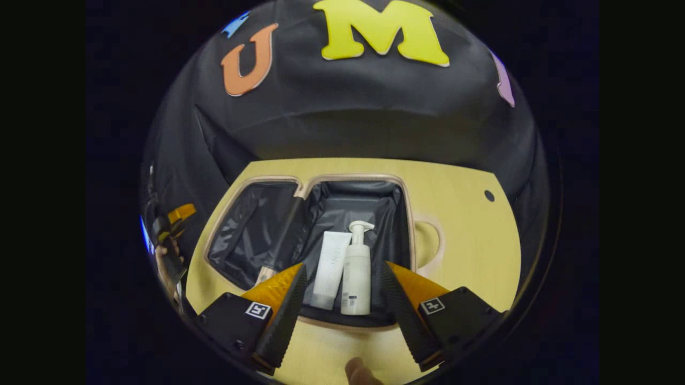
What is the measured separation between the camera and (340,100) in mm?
446

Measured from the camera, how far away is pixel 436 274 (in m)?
0.284

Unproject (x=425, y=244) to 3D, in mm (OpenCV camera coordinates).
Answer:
(181, 84, 332)

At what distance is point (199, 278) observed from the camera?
0.309 m

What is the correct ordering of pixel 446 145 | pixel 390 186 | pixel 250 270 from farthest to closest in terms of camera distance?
1. pixel 446 145
2. pixel 390 186
3. pixel 250 270

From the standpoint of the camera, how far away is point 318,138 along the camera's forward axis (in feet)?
1.843

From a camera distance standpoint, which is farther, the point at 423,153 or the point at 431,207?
the point at 423,153

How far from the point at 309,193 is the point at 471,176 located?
0.506 meters

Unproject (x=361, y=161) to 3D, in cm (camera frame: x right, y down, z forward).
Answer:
(7.3, -17.3, 54.8)

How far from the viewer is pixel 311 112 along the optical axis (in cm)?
47.7

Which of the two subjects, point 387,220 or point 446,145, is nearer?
point 387,220

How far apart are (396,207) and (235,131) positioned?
0.534 m

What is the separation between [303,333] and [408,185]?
0.468 meters

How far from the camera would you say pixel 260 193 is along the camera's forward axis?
1.396ft

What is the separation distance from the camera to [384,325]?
0.178 meters

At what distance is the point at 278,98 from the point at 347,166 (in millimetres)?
333

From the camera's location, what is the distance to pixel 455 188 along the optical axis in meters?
0.422

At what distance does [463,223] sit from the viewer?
34.7 centimetres

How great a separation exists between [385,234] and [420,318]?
10.72 inches

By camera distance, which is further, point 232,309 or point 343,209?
point 343,209

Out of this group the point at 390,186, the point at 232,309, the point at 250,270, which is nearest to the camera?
the point at 232,309

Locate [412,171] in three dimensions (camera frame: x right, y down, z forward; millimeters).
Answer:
(221, -126, 485)

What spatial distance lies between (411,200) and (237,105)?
58.3 centimetres
